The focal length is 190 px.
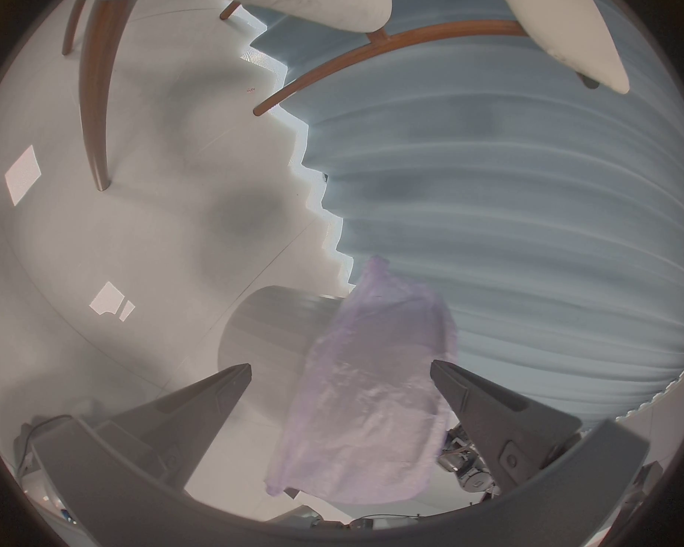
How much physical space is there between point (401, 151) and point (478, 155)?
0.604 ft

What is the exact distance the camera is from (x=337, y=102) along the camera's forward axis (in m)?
0.416

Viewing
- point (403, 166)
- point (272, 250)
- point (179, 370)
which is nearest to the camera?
point (179, 370)

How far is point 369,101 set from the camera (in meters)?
0.399

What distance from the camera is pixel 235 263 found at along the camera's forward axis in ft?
1.538

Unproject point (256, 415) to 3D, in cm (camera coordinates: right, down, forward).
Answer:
(-32.5, 54.7, 59.3)

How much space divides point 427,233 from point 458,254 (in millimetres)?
122

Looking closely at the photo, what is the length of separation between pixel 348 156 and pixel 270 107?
0.248 m

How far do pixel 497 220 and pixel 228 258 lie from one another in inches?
27.19

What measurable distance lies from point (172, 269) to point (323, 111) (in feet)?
1.918

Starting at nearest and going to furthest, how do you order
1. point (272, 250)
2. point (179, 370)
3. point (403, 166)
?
point (179, 370) → point (403, 166) → point (272, 250)

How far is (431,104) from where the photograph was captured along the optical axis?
0.341 meters

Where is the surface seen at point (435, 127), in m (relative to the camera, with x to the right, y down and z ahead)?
(0.215, -0.330, 0.343)

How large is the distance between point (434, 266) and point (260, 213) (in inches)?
22.14

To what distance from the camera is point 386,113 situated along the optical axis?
404mm

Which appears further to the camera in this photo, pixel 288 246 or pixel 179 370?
pixel 288 246

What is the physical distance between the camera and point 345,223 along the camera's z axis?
0.778 m

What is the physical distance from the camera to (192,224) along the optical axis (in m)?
0.356

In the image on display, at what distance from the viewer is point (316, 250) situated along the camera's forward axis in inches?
29.12

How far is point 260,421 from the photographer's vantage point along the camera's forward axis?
24.17 inches

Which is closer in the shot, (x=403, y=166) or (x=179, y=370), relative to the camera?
(x=179, y=370)

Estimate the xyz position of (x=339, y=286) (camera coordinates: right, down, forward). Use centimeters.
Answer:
(-1.0, 6.5, 93.2)

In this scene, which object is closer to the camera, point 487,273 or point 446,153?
point 446,153
